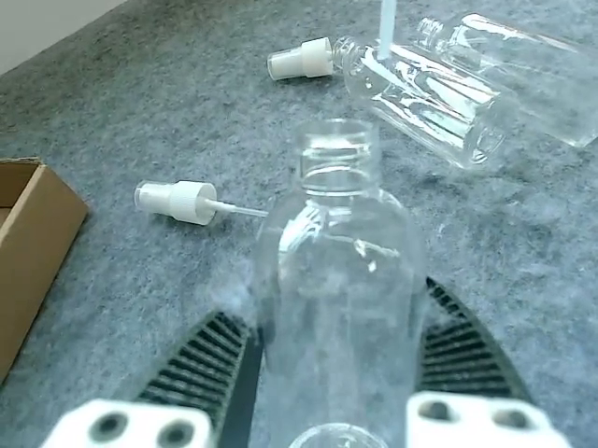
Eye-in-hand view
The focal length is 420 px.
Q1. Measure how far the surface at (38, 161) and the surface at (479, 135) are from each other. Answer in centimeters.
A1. Around 23.7 centimetres.

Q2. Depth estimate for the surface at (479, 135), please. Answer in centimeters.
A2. Around 22.7 centimetres.

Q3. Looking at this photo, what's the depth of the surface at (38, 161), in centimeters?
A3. Around 22.8 centimetres.

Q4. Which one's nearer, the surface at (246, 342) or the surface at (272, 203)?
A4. The surface at (246, 342).

